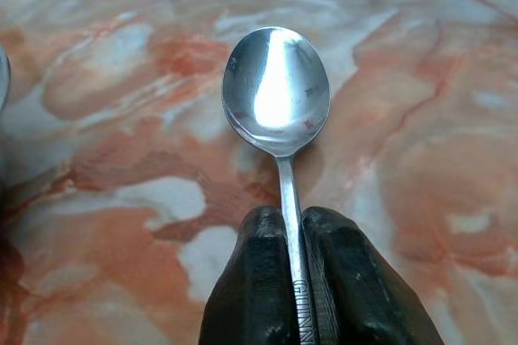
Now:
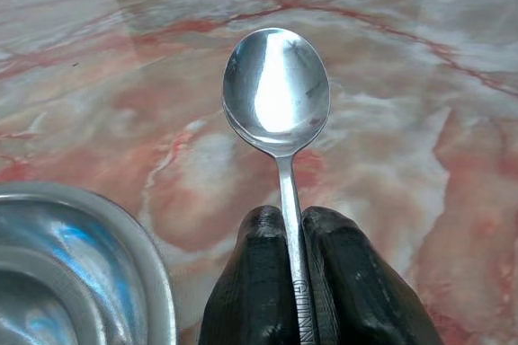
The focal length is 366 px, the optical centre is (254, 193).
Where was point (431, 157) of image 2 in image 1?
[346, 54]
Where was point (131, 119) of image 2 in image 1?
[72, 7]
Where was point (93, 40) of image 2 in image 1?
out of view
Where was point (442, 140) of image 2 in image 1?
[369, 39]
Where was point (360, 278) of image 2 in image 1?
on the gripper
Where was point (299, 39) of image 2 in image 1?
moved
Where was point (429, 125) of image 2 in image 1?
[363, 24]
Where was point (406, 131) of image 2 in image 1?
[334, 29]
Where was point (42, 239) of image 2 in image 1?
out of view
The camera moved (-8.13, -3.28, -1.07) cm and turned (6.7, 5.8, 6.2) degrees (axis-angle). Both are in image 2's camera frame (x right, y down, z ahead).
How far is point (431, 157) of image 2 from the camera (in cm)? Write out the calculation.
In image 1: (346, 54)
Lens distortion: small
With the camera's turn undone = (346, 54) rotated by (-6.7, -5.8, -6.2) degrees = (293, 96)
Parallax in x = 293 − 431 = -138 px
Pixels from centre = 293 − 254 = 39 px
Depth = (focal length × move right − pixels from centre × move ahead) ÷ parallax = (366 × (-8.13) − 39 × (-1.07)) ÷ (-138) = (-2975.58 − (-41.73)) ÷ (-138) = -2933.85 ÷ (-138) = 21.3 cm
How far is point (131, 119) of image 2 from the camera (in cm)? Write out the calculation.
In image 1: (72, 7)
Lens distortion: small
With the camera's turn undone = (72, 7) rotated by (-6.7, -5.8, -6.2) degrees = (16, 71)
Parallax in x = 16 − 131 = -115 px
Pixels from centre = 16 − 254 = -238 px
Depth = (focal length × move right − pixels from centre × move ahead) ÷ parallax = (366 × (-8.13) − (-238) × (-1.07)) ÷ (-115) = (-2975.58 − 254.66) ÷ (-115) = -3230.24 ÷ (-115) = 28.1 cm
